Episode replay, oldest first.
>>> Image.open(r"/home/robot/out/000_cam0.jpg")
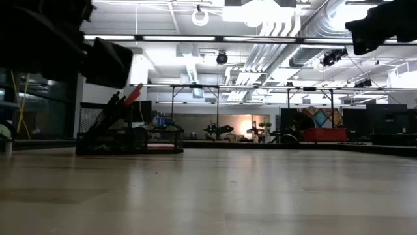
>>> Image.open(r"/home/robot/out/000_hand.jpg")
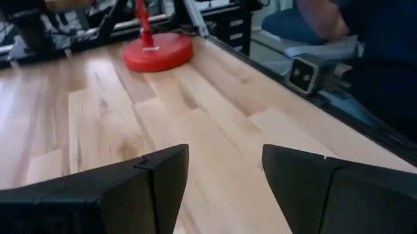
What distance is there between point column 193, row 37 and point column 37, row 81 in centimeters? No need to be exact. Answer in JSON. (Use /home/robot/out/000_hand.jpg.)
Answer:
{"result_cm": 36}
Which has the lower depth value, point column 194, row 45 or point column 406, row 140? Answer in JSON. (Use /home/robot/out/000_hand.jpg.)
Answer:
{"result": "point column 406, row 140"}
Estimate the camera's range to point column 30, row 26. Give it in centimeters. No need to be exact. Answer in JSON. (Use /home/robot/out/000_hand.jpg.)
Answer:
{"result_cm": 47}
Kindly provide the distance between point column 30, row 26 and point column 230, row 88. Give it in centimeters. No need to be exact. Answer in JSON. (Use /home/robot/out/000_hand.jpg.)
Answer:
{"result_cm": 48}
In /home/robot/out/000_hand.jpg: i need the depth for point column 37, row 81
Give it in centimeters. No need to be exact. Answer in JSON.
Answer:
{"result_cm": 42}
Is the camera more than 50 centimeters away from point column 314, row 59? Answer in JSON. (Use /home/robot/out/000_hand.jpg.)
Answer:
{"result": false}
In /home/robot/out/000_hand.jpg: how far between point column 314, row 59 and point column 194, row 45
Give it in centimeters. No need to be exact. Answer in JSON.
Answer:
{"result_cm": 30}
